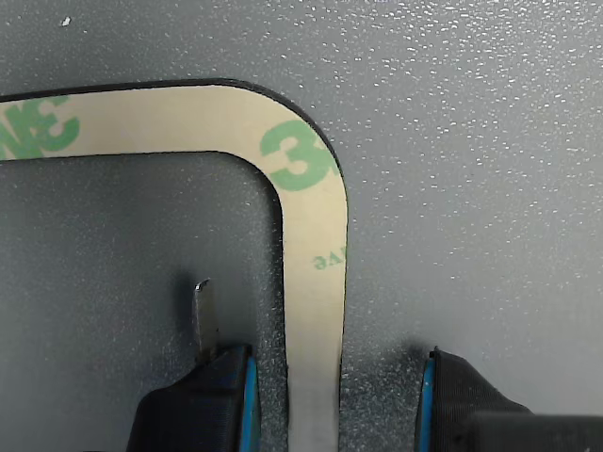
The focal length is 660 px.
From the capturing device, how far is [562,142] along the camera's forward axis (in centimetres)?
11.0

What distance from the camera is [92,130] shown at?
10.1 centimetres

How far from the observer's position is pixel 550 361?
13.2cm

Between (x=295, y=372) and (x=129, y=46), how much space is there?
69 millimetres

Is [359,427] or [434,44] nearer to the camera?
[434,44]

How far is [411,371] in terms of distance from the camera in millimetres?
132

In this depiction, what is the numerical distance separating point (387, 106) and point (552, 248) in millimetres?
44

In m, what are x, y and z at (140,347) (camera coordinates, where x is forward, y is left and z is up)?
(0.128, 0.035, -0.022)

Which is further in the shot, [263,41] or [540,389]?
[540,389]

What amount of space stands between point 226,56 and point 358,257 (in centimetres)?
4.4

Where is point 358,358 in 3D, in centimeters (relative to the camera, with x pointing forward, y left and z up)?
(13.0, -0.9, -2.4)

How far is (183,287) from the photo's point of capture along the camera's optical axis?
0.121 metres

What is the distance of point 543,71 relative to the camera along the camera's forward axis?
0.339ft

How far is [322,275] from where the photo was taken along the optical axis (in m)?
0.115

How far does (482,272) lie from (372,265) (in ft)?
0.071

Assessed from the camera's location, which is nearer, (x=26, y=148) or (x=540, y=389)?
(x=26, y=148)

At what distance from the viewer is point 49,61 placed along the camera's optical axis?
0.100 metres

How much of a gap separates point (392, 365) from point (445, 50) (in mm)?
65

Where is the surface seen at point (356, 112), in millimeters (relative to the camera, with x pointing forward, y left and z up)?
(107, -7, 21)

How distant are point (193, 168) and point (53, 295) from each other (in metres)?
0.041

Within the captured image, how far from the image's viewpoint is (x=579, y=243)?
0.119 metres
